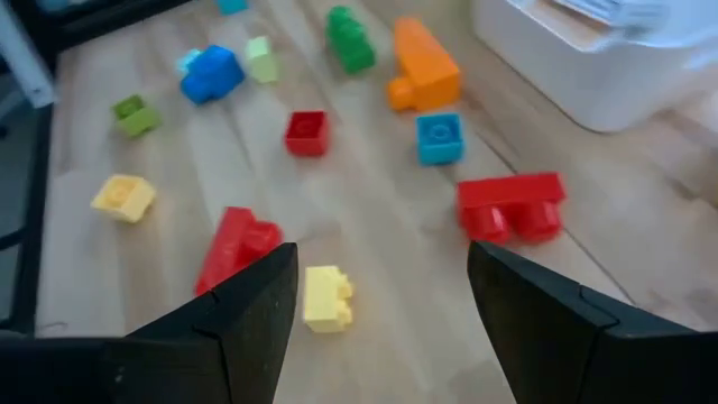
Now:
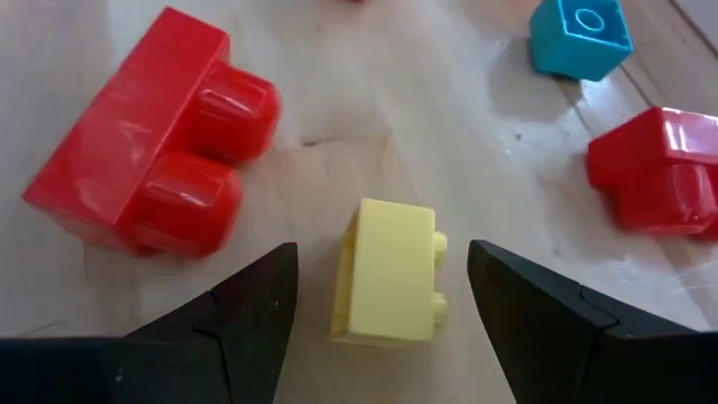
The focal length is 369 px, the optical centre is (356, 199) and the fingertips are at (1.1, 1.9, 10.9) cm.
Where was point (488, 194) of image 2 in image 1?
[392, 246]
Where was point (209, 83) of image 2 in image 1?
[246, 231]
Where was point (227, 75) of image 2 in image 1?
[253, 225]
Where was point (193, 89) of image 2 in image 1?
[240, 235]
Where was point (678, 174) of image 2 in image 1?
[481, 214]
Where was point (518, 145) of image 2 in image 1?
[410, 213]
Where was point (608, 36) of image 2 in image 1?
[451, 139]
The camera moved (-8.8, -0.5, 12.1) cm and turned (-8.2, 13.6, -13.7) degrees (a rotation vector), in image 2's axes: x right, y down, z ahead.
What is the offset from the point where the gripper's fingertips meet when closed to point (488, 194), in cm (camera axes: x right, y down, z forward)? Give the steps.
Match in image 1: (392, 246)
Lens distortion: small
Corrected for the turn = (392, 246) rotated by (8.2, -13.6, 13.7) degrees = (299, 190)
Parallax in x = 299 − 488 = -189 px
Pixels from centre = 299 − 356 = -57 px
Depth = (focal length × move right − pixels from centre × move ahead) ÷ parallax = (369 × (-8.8) − (-57) × 12.1) ÷ (-189) = (-3247.2 − (-689.7)) ÷ (-189) = -2557.5 ÷ (-189) = 13.5 cm
Right of the camera = (x − centre x) × depth ÷ focal length = (488 − 356) × 13.5 ÷ 369 = 4.8 cm
Down from the camera = (y − centre y) × depth ÷ focal length = (194 − 199) × 13.5 ÷ 369 = -0.2 cm
Offset = (right, down, depth) − fingertips = (4.8, -0.2, 13.5) − (1.1, 1.9, 10.9) = (3.7, -2.1, 2.6) cm
Would the fingertips close on that exact spot? no
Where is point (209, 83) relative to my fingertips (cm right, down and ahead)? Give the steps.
Match in image 1: (246, 231)
Lens distortion: small
Corrected for the turn = (246, 231) rotated by (8.2, -13.6, 13.7) degrees = (143, 138)
Parallax in x = 143 − 209 = -66 px
Pixels from centre = 143 − 356 = -213 px
Depth = (focal length × move right − pixels from centre × move ahead) ÷ parallax = (369 × (-8.8) − (-213) × 12.1) ÷ (-66) = (-3247.2 − (-2577.3)) ÷ (-66) = -669.9 ÷ (-66) = 10.2 cm
Right of the camera = (x − centre x) × depth ÷ focal length = (209 − 356) × 10.2 ÷ 369 = -4.1 cm
Down from the camera = (y − centre y) × depth ÷ focal length = (83 − 199) × 10.2 ÷ 369 = -3.2 cm
Offset = (right, down, depth) − fingertips = (-4.1, -3.2, 10.2) − (1.1, 1.9, 10.9) = (-5.2, -5.1, -0.7) cm
Would the fingertips close on that exact spot? no
